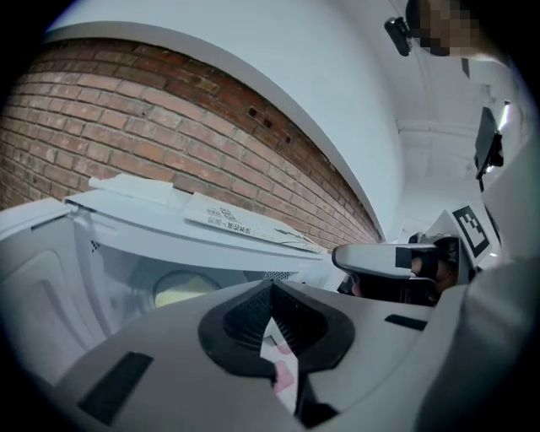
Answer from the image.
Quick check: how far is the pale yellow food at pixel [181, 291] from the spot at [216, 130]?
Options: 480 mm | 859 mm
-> 480 mm
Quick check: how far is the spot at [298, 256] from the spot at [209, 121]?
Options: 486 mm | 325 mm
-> 486 mm
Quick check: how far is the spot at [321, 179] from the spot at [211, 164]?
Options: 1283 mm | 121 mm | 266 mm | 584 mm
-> 584 mm
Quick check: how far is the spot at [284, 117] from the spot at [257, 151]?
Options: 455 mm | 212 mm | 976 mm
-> 212 mm
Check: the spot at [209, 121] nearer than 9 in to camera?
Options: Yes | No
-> No
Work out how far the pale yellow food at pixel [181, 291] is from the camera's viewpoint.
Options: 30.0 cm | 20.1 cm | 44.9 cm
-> 20.1 cm
